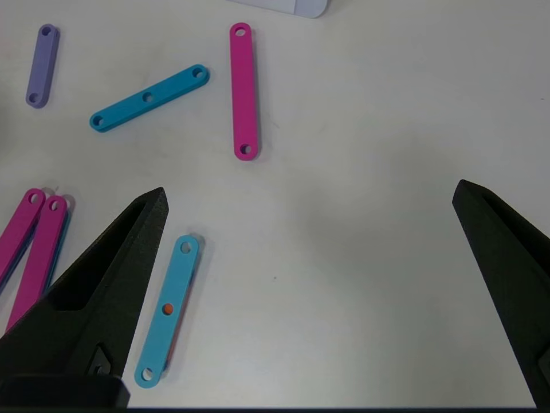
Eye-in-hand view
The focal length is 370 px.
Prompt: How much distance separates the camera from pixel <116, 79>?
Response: Around 35.9 centimeters.

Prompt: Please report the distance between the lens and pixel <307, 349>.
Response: Around 28.4 centimeters.

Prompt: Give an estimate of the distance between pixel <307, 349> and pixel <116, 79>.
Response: Around 30.0 centimeters.

